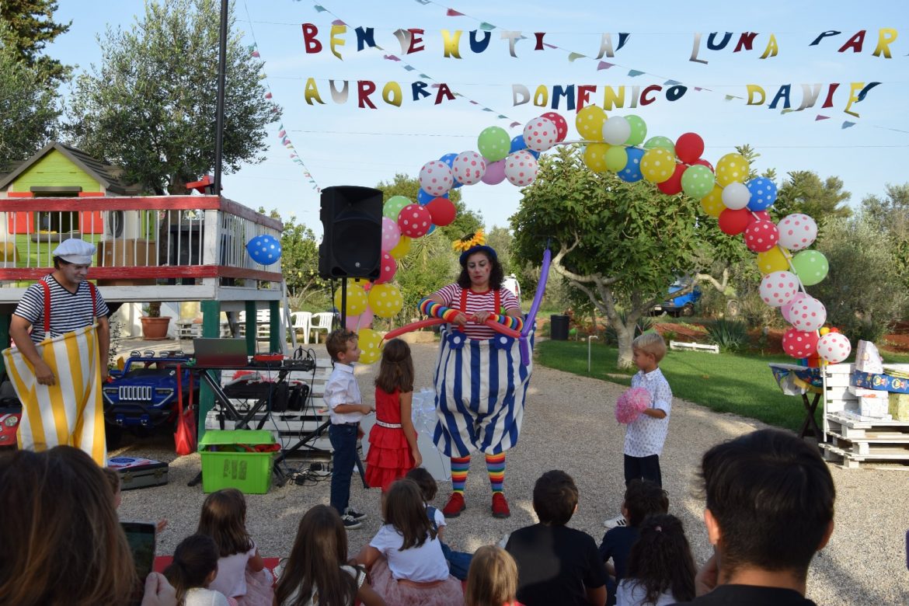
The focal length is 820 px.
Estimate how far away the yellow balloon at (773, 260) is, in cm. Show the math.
Endpoints: (757, 264), (787, 256)
Physical span ≈ 30.4 cm
Span in pixels = sqrt((787 - 757)^2 + (264 - 256)^2) = 31 px
Depth = focal length * physical span / span in pixels = 820 * 30.4 / 31 = 804.1 cm
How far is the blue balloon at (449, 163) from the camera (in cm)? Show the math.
Endpoints: (448, 153), (453, 188)
Physical span ≈ 34.0 cm
Span in pixels = sqrt((453 - 448)^2 + (188 - 153)^2) = 35 px
Depth = focal length * physical span / span in pixels = 820 * 34.0 / 35 = 796.6 cm
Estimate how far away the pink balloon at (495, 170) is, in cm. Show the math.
Endpoints: (493, 161), (493, 185)
Physical span ≈ 22.9 cm
Span in pixels = 185 - 161 = 24 px
Depth = focal length * physical span / span in pixels = 820 * 22.9 / 24 = 782.4 cm
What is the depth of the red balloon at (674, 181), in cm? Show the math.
Endpoints: (687, 166), (662, 193)
Physical span ≈ 35.7 cm
Span in pixels = sqrt((687 - 662)^2 + (193 - 166)^2) = 37 px
Depth = focal length * physical span / span in pixels = 820 * 35.7 / 37 = 791.2 cm
